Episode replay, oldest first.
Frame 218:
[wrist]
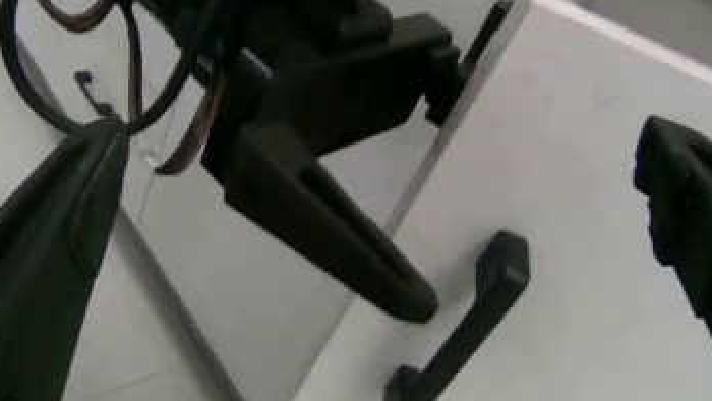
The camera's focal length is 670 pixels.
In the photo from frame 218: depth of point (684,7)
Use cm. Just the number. 39.1
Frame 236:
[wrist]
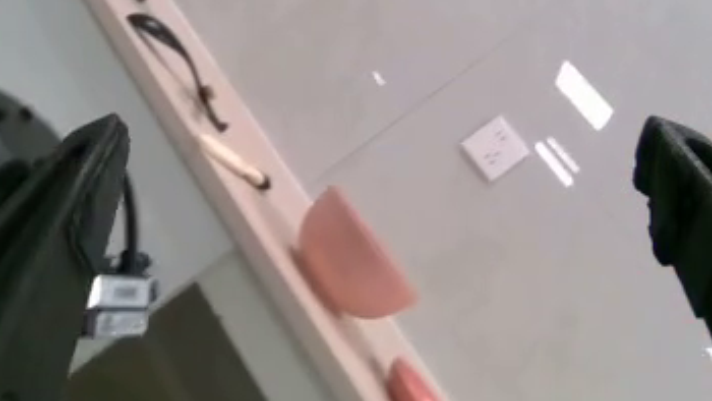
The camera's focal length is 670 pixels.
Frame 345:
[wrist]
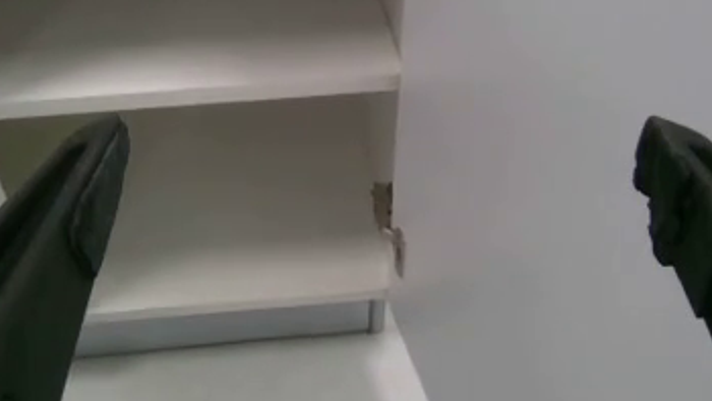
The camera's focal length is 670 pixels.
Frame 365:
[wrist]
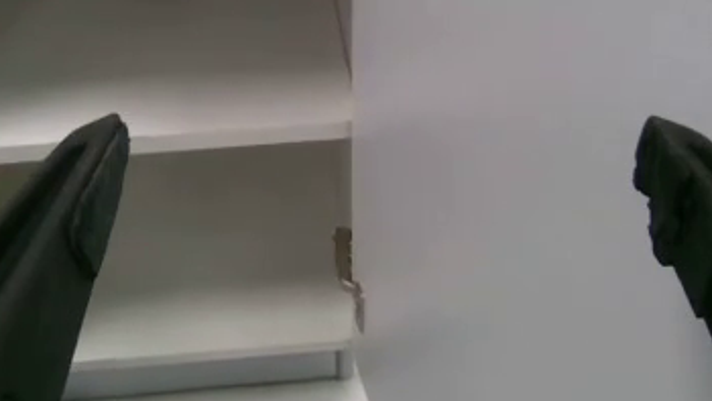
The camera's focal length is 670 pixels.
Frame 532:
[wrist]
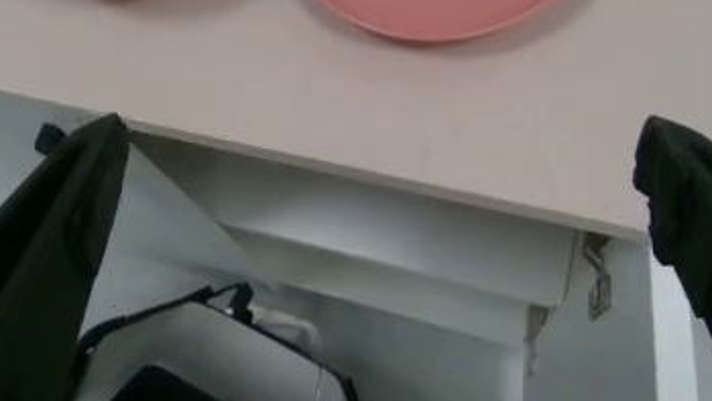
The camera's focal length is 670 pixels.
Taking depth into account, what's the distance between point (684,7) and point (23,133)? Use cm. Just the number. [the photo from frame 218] 108.5
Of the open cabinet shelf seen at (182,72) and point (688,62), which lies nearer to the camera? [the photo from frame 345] point (688,62)
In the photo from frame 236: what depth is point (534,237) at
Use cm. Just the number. 112.7
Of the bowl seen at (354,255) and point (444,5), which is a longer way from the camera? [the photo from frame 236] point (444,5)
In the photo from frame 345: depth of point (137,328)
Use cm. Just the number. 80.8
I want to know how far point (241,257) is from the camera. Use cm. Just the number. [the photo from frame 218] 77.9
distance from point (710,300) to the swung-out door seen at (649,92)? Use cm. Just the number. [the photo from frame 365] 8.3
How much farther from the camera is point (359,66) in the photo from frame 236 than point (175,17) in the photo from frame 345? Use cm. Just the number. 62.2
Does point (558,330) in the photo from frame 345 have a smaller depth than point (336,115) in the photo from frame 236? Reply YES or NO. YES
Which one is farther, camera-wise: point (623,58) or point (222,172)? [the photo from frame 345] point (222,172)
